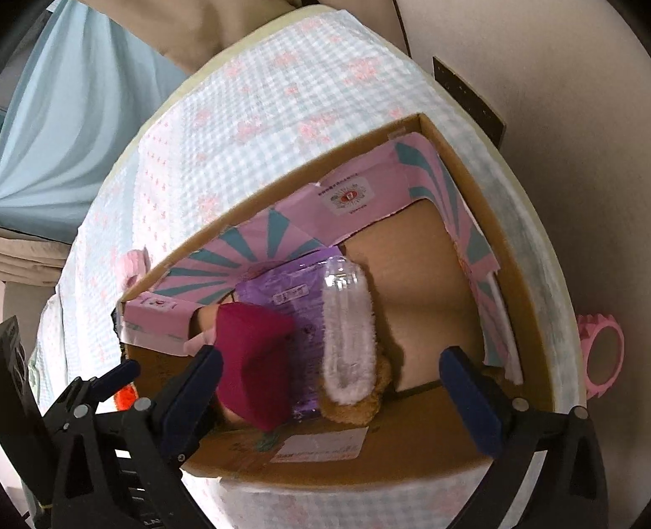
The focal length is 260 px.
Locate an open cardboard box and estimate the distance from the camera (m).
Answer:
[417, 455], 0.094 m

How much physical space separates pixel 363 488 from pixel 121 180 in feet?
2.442

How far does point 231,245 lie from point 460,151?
0.198 metres

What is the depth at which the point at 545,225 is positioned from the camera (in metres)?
0.329

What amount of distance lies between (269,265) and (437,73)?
576mm

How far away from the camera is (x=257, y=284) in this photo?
0.226 metres

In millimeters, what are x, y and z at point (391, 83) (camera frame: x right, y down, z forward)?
(71, -198, 223)

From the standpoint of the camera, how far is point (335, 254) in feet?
0.673

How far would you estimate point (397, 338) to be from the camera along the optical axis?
0.180 meters

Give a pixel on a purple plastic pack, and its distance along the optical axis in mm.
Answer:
(286, 294), 217 mm

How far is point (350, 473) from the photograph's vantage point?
98mm

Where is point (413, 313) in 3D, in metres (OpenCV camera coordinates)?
(0.064, 0.036, 0.178)

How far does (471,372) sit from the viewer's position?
0.257 feet

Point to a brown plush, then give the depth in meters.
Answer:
(353, 408), 0.148 meters

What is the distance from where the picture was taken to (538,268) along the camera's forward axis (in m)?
0.143

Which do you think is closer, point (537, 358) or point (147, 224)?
point (537, 358)

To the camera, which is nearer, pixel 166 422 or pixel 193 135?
pixel 166 422

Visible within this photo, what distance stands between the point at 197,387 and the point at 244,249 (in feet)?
0.381

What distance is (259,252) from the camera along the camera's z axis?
0.629 feet

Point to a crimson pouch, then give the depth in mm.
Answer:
(253,361), 165 mm

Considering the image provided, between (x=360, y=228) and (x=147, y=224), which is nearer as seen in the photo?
(x=360, y=228)
